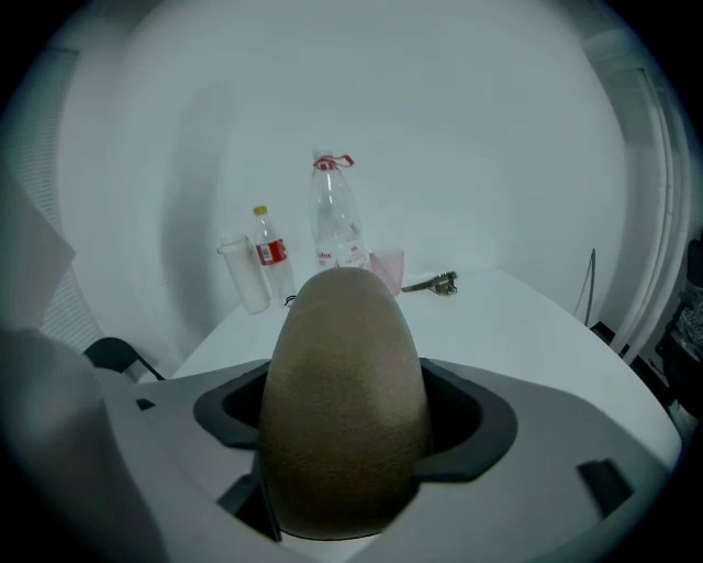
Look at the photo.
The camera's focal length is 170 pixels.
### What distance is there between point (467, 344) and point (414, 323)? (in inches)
4.0 in

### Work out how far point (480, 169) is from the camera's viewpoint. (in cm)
31.2 cm

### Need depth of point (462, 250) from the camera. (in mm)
400 mm

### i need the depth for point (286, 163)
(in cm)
31.9 cm

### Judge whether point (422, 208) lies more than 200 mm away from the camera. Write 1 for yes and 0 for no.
1

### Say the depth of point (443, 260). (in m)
0.413 m

